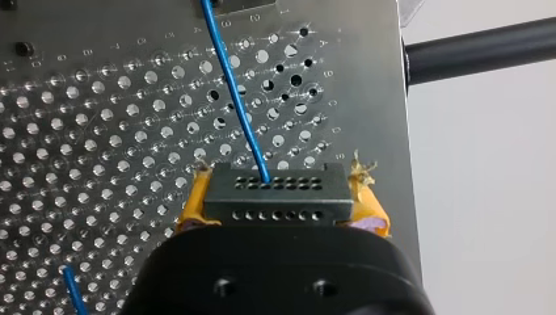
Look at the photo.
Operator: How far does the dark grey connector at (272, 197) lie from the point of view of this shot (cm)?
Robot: Depth: 11.0 cm.
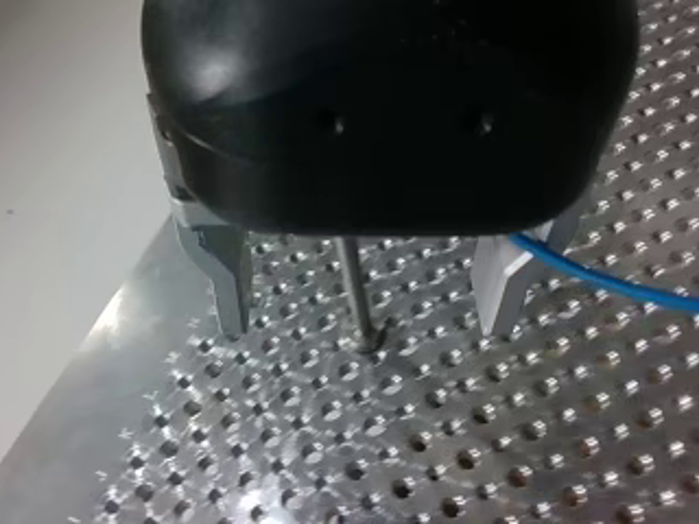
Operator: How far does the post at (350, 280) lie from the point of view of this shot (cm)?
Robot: Depth: 27.0 cm.
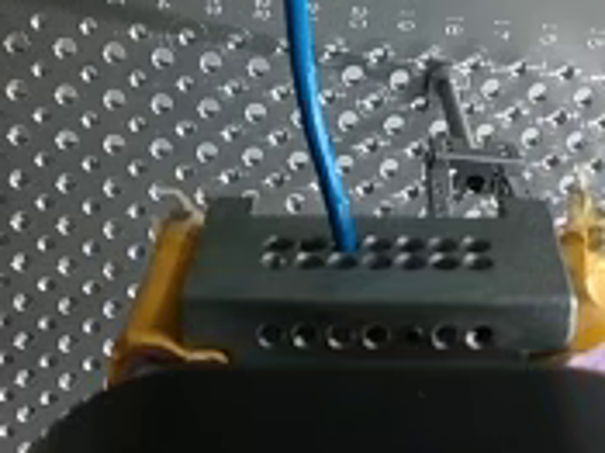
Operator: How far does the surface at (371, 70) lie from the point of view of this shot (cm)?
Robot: Depth: 43.5 cm.
